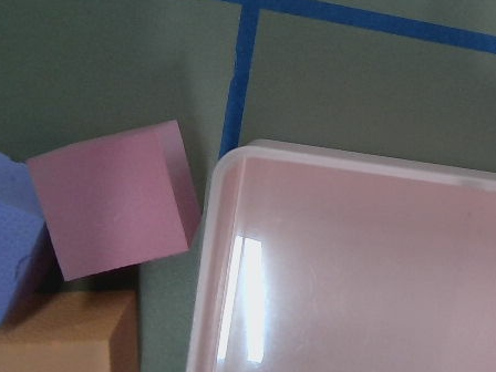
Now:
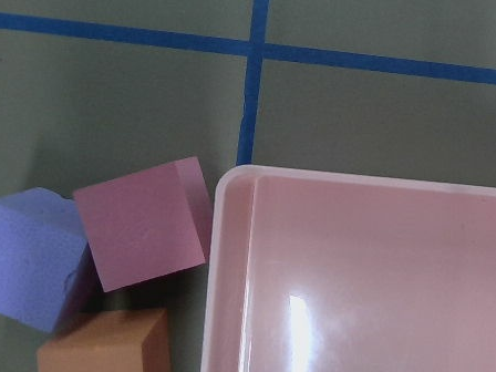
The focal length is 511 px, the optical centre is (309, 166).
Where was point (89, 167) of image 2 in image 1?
[44, 126]
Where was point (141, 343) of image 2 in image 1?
[108, 338]
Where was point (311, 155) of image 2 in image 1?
[310, 126]
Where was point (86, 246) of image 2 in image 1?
[43, 225]
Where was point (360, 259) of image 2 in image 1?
[356, 244]
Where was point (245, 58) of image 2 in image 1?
[239, 6]
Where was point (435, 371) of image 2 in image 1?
[426, 363]
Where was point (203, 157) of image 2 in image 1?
[184, 122]
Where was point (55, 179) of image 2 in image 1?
[3, 138]
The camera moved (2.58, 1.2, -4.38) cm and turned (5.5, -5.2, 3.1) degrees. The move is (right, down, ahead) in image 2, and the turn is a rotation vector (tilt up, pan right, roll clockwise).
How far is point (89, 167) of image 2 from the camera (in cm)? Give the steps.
In image 1: (44, 126)
Lens distortion: small
Corrected for the turn = (44, 126) rotated by (-5.5, 5.2, -3.1) degrees = (100, 188)
Shift in y = 188 - 167 = 21 px
Pixels from centre = 188 - 166 = 22 px
Depth = (focal length · move down - pixels from centre · move ahead) / shift = (511 · 1.2 - 22 · (-4.38)) / 21 = (613.2 - (-96.36)) / 21 = 709.56 / 21 = 33.8 cm
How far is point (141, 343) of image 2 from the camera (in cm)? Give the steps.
In image 1: (108, 338)
Lens distortion: small
Corrected for the turn = (108, 338) rotated by (-5.5, 5.2, -3.1) degrees = (164, 398)
Shift in y = 398 - 343 = 55 px
Pixels from centre = 398 - 166 = 232 px
Depth = (focal length · move down - pixels from centre · move ahead) / shift = (511 · 1.2 - 232 · (-4.38)) / 55 = (613.2 - (-1016.16)) / 55 = 1629.36 / 55 = 29.6 cm
